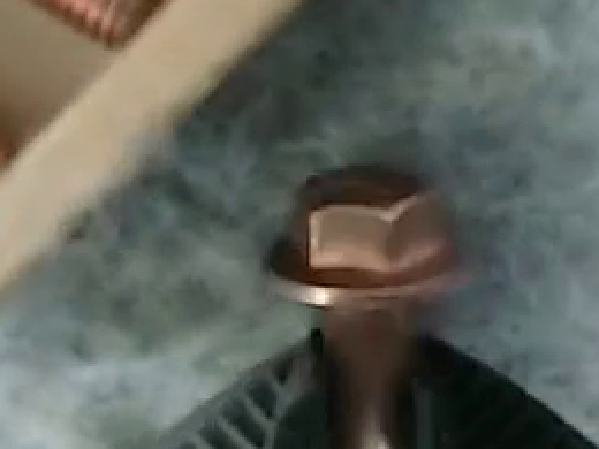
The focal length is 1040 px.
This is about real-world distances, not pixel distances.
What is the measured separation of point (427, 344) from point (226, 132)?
31mm

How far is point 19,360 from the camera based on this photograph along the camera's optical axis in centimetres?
11.9

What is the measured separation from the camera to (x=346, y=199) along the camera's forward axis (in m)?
0.103

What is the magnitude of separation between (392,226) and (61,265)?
0.037m

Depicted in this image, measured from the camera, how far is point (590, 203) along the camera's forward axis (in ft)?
0.338

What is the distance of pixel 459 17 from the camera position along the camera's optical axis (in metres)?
0.100

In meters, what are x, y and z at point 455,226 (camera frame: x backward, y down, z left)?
(-0.106, 0.000, -0.016)

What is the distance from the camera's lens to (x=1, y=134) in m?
0.112

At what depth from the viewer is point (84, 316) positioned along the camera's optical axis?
0.382 feet

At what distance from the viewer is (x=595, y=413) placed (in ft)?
0.358

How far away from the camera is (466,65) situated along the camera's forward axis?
0.333ft

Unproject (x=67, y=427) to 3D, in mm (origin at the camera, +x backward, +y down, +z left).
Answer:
(-120, 23, 25)

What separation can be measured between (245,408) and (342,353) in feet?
0.038

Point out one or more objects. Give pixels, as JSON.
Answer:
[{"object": "cardboard box", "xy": [213, 5]}]

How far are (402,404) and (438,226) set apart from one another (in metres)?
0.021
